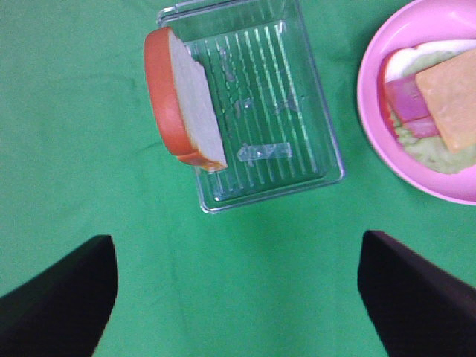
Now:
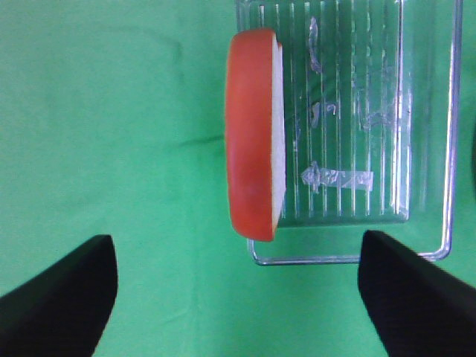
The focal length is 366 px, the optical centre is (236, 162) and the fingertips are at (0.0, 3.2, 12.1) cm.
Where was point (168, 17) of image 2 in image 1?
[123, 64]
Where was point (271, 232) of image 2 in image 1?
[191, 147]
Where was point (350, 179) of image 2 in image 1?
[273, 150]
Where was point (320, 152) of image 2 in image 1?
[248, 135]
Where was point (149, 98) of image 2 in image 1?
[116, 120]
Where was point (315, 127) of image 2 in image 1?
[240, 118]
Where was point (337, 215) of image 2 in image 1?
[271, 181]
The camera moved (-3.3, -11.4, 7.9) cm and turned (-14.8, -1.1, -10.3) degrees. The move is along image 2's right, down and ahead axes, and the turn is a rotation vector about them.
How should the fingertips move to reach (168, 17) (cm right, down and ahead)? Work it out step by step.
Same point in image 1: (123, 64)
Lens distortion: small
Without the rotation = (123, 64) rotated by (14.8, 1.1, 10.3) degrees = (148, -67)
Disparity in y = -67 − 17 = -84 px
Pixels from centre = -67 − 162 = -229 px
Depth = (focal length × move down − pixels from centre × move ahead) ÷ disparity = (366 × (-11.4) − (-229) × 7.9) ÷ (-84) = (-4172.4 − (-1809.1)) ÷ (-84) = -2363.3 ÷ (-84) = 28.1 cm
Right of the camera = (x − centre x) × depth ÷ focal length = (168 − 236) × 28.1 ÷ 366 = -5.2 cm
Down from the camera = (y − centre y) × depth ÷ focal length = (17 − 162) × 28.1 ÷ 366 = -11.1 cm
From the fingertips = (right, down, depth) − fingertips = (-5.2, -11.1, 28.1) − (0.0, 3.2, 12.1) = (-5.2, -14.3, 16.0) cm
Would the fingertips close on that exact spot? no
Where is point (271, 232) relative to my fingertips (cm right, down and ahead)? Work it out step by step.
Same point in image 1: (191, 147)
Lens distortion: small
Without the rotation = (191, 147) rotated by (14.8, 1.1, 10.3) degrees = (208, 42)
Disparity in y = 42 − 232 = -190 px
Pixels from centre = 42 − 162 = -120 px
Depth = (focal length × move down − pixels from centre × move ahead) ÷ disparity = (366 × (-11.4) − (-120) × 7.9) ÷ (-190) = (-4172.4 − (-948)) ÷ (-190) = -3224.4 ÷ (-190) = 17.0 cm
Right of the camera = (x − centre x) × depth ÷ focal length = (271 − 236) × 17.0 ÷ 366 = 1.6 cm
Down from the camera = (y − centre y) × depth ÷ focal length = (232 − 162) × 17.0 ÷ 366 = 3.3 cm
From the fingertips = (right, down, depth) − fingertips = (1.6, 3.3, 17.0) − (0.0, 3.2, 12.1) = (1.6, 0.1, 4.9) cm
Would the fingertips close on that exact spot? no
